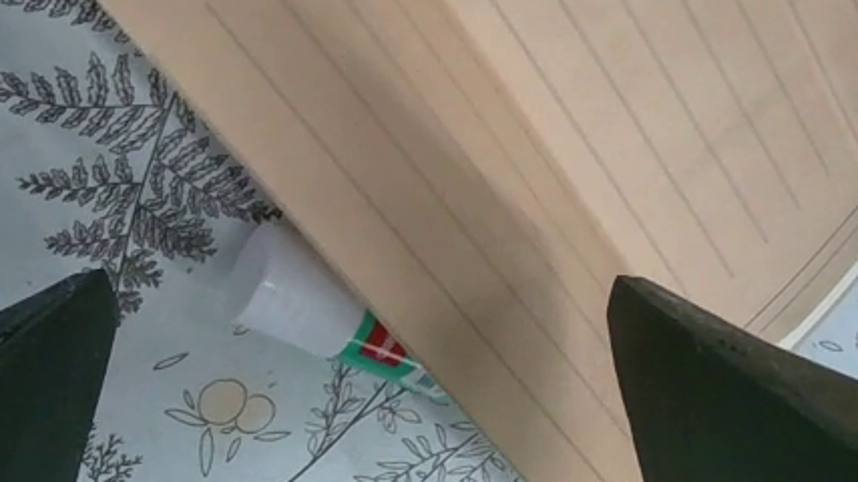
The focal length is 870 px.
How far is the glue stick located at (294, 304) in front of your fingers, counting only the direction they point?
0.7 centimeters.
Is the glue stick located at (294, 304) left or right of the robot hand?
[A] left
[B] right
A
